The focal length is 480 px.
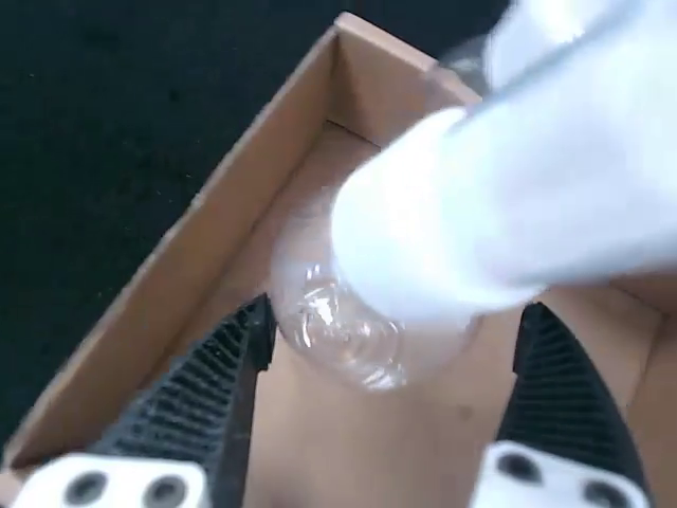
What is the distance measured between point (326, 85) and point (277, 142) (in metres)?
0.033

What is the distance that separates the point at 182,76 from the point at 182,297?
0.335 ft

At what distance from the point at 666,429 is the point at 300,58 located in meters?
0.198

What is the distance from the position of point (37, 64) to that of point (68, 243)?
83 millimetres

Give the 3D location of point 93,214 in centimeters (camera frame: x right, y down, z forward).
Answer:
(-9.4, -1.3, 18.8)

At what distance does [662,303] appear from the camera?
0.582 ft

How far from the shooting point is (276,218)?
191 millimetres

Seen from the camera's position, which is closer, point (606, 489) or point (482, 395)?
point (606, 489)

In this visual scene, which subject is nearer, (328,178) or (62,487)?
(62,487)

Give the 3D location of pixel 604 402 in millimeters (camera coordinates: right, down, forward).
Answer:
(51, 29, 90)

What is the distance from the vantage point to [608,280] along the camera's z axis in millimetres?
187

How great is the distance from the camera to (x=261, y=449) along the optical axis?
6.63 inches

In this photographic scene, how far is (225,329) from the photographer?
0.372 ft

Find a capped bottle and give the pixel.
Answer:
(340, 328)

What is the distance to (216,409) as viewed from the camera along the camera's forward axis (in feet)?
0.306

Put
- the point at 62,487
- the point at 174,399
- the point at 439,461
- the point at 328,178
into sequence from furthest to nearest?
the point at 328,178 → the point at 439,461 → the point at 174,399 → the point at 62,487

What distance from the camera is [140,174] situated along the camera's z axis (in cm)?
19.3

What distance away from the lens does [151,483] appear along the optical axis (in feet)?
0.245
